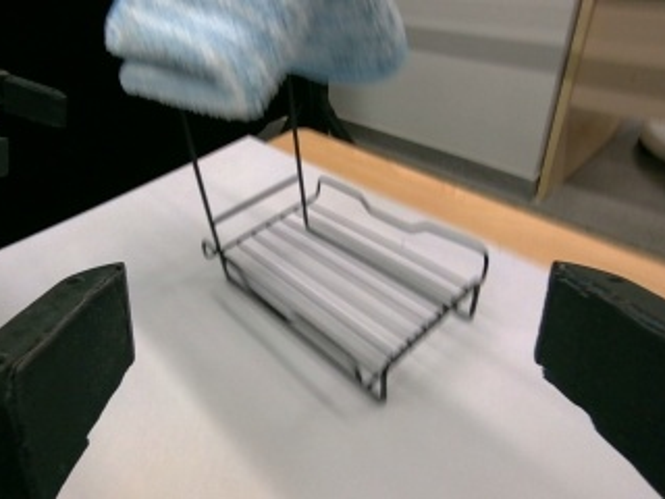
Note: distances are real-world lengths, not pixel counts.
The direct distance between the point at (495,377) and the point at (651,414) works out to 274 mm.
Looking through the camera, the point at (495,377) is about 330 mm away.
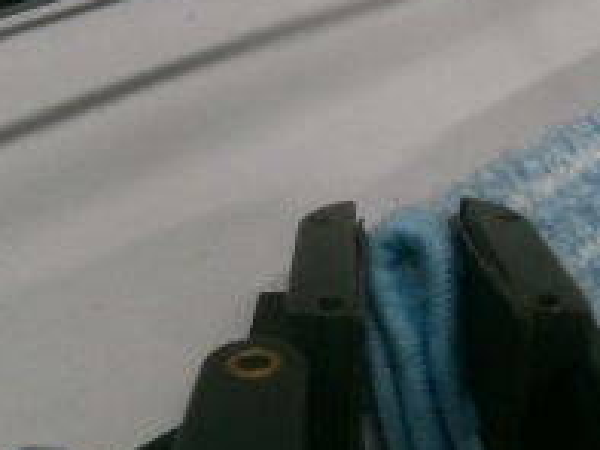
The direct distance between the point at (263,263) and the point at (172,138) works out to 28 mm.
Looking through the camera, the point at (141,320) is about 104 mm away.
